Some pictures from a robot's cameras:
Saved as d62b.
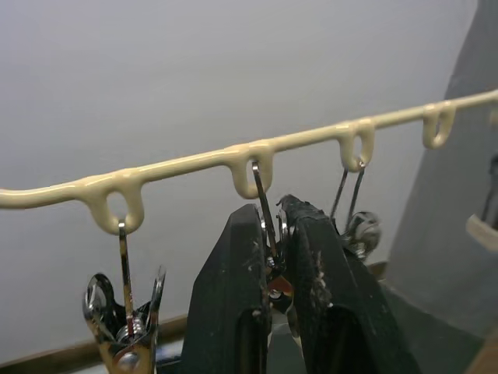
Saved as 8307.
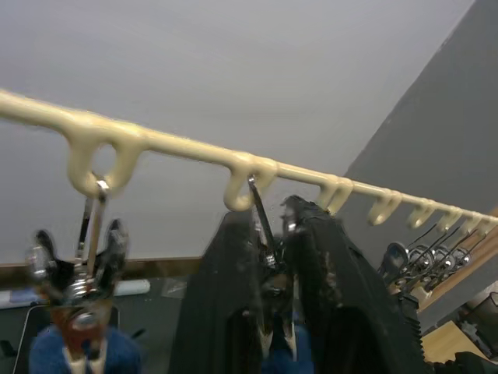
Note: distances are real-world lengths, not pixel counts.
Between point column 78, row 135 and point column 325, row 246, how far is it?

Around 2.8 in.

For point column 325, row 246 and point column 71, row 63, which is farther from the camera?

Point column 71, row 63 is farther.

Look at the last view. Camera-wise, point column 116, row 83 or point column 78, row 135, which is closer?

I'd say point column 78, row 135.

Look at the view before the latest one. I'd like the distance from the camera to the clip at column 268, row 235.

Close to 3.6 in.

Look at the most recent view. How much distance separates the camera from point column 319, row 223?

Roughly 3.1 in.

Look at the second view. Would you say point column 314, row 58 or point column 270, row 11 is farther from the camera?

That's point column 314, row 58.

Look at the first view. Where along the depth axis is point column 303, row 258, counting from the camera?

Approximately 2.9 in.

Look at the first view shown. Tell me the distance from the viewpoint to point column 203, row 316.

The depth is 2.4 in.

